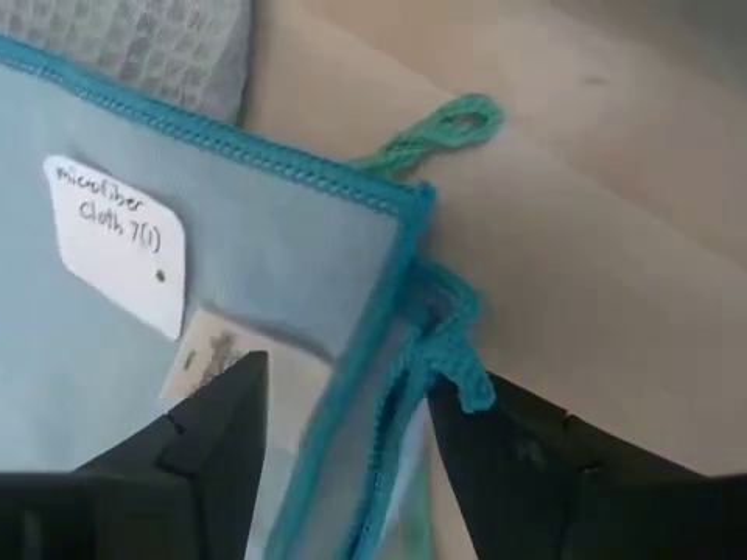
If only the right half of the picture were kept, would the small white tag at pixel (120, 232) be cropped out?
Yes
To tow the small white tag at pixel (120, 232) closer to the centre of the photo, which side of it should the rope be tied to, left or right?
Right
